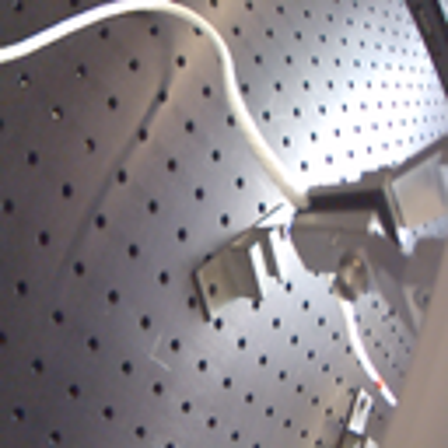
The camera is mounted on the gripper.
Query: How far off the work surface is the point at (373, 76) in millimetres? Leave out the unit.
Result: 0
